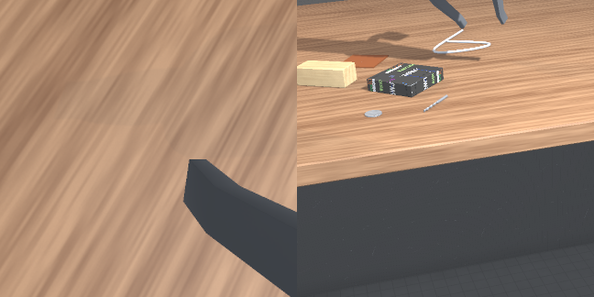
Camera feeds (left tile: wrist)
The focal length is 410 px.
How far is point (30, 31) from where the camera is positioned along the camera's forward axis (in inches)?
7.99

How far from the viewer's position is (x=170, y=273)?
8.76 inches

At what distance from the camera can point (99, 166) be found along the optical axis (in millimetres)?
212

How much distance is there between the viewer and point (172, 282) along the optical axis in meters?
0.222

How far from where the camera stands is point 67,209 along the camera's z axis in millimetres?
201
